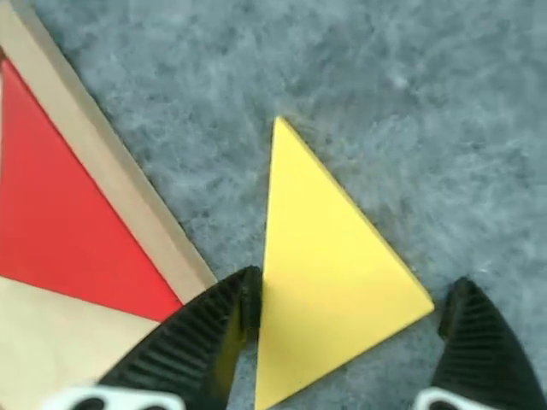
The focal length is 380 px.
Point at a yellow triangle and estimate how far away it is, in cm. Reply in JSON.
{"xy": [340, 292], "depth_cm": 10.9}
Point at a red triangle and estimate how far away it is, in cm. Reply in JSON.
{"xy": [67, 243], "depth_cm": 11.7}
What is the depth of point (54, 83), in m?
0.10
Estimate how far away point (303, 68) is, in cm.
10.1
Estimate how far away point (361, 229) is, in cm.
10.3
